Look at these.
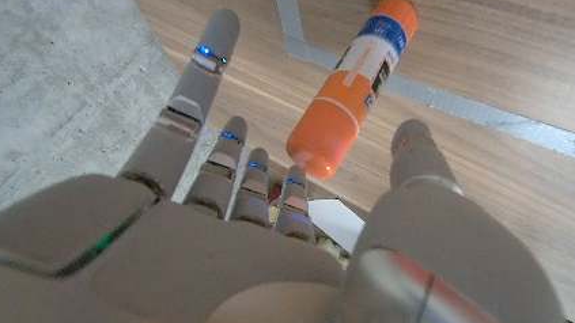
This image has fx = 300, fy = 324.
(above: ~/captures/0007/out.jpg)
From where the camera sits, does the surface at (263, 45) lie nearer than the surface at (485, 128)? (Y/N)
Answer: N
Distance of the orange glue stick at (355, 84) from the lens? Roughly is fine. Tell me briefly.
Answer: I'd say 14 cm.
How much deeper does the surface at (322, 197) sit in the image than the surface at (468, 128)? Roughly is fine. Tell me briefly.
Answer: The surface at (322, 197) is farther by 46 cm.
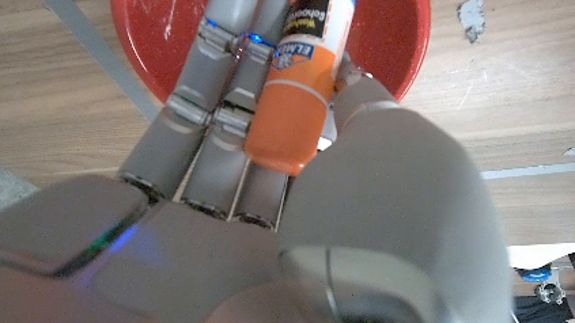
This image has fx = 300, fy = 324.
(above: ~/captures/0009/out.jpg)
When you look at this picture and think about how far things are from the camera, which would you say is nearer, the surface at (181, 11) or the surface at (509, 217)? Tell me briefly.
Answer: Pretty sure it's the surface at (181, 11).
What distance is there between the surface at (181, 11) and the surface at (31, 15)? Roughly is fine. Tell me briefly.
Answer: It's about 11 cm.
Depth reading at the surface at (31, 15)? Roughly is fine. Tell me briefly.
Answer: It's roughly 21 cm from the lens.
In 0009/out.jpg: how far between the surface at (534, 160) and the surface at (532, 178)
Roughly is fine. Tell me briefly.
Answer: approx 4 cm
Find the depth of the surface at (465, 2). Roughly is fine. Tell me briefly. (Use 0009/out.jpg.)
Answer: Somewhere near 18 cm.
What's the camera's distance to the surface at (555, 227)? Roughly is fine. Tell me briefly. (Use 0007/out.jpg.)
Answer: Around 23 cm.
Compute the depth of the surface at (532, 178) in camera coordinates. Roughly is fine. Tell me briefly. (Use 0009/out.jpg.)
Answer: 35 cm or so.
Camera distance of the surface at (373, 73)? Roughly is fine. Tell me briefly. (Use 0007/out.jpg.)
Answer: Estimated at 14 cm.
